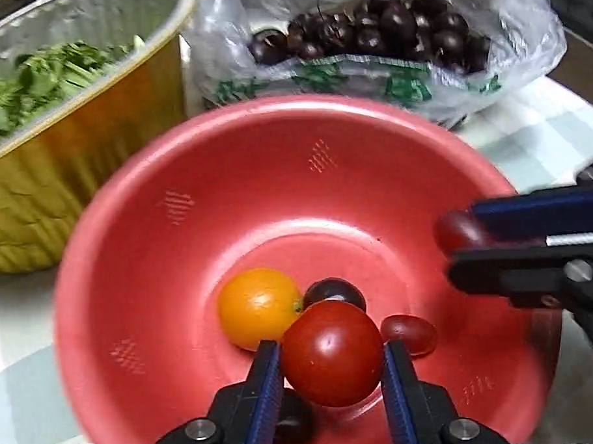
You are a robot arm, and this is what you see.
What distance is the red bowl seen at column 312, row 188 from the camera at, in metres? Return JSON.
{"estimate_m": 0.22}
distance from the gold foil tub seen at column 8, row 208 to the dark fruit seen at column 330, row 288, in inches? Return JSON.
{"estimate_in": 6}
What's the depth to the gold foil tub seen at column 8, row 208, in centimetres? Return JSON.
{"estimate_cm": 15}
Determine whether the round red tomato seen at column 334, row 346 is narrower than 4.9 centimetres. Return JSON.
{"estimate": true}
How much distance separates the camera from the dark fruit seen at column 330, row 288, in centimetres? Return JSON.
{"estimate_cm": 17}
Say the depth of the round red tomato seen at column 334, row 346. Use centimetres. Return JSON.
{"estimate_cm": 11}
